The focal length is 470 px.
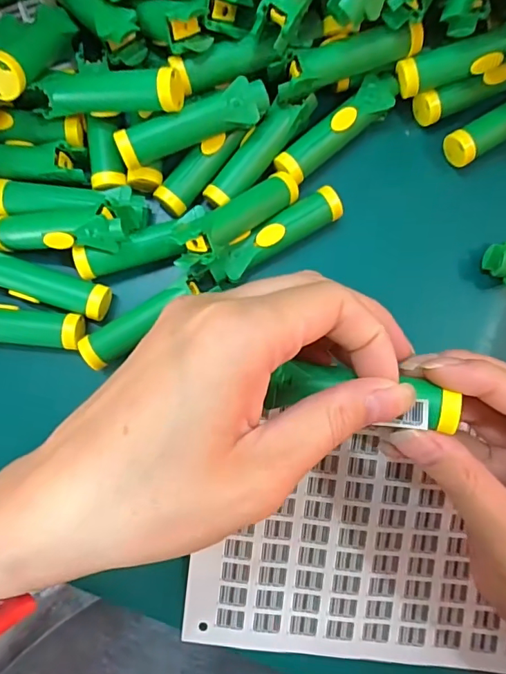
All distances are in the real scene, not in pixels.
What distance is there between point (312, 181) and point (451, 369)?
5.85 inches

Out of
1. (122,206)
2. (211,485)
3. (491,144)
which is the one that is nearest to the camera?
(211,485)

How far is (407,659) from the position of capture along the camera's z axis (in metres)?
0.256

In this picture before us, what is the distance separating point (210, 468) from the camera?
0.127 m

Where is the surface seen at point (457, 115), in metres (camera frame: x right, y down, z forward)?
(0.118, -0.128, 0.269)

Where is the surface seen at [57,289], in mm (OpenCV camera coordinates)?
(-110, -27, 264)

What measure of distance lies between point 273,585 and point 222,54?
28.1 centimetres

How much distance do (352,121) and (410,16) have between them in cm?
5.3

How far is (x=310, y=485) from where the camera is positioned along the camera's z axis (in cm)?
24.9

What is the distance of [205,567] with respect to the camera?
0.251m

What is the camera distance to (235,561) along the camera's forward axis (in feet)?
0.827

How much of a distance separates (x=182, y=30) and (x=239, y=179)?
0.076 m

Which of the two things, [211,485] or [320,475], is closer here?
[211,485]

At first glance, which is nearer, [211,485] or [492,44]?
[211,485]

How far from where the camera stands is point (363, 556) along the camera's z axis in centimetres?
25.1

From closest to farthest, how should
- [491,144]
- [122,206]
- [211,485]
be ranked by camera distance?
[211,485]
[122,206]
[491,144]

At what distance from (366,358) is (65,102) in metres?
0.201

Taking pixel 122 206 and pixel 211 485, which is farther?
pixel 122 206

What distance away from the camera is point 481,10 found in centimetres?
23.8

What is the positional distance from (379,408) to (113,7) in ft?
0.794

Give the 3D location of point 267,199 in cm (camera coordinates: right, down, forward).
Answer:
(0.8, -7.4, 25.2)

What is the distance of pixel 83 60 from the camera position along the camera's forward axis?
0.254 meters

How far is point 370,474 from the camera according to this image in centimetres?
24.7
